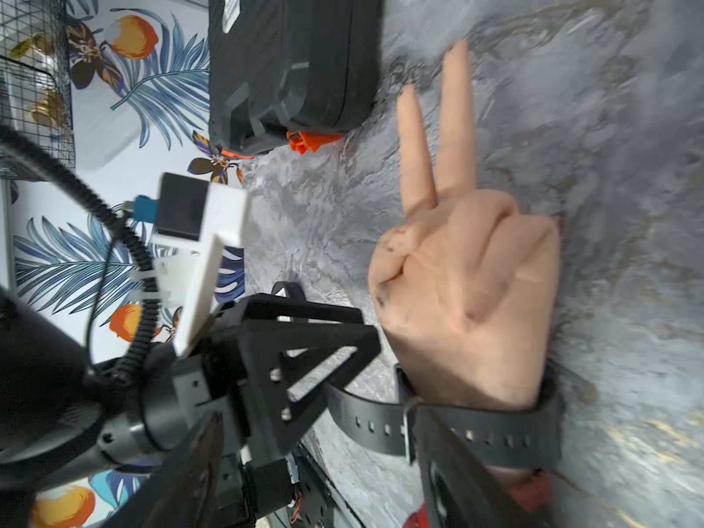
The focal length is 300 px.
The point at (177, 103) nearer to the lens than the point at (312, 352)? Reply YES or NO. NO
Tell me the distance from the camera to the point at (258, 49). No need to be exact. 28 centimetres, roughly.
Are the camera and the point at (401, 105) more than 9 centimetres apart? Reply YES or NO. YES
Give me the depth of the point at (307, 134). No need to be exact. About 28 centimetres from the camera.
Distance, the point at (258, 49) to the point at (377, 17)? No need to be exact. Somewhere around 12 centimetres.
